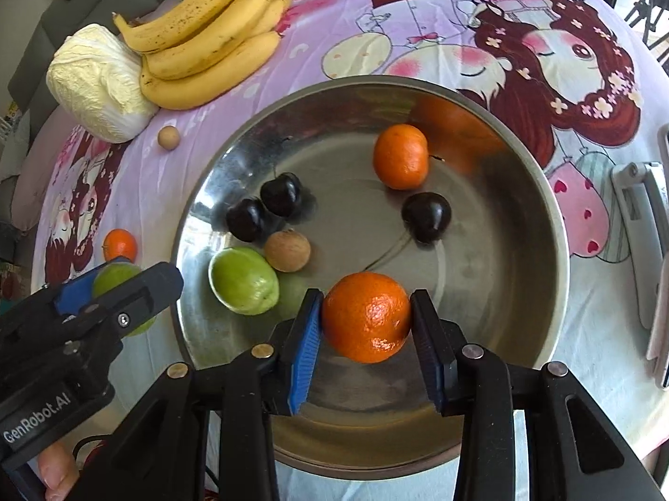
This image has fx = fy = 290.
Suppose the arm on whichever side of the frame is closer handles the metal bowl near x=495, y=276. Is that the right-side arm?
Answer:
yes
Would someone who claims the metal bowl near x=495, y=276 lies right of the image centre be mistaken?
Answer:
no
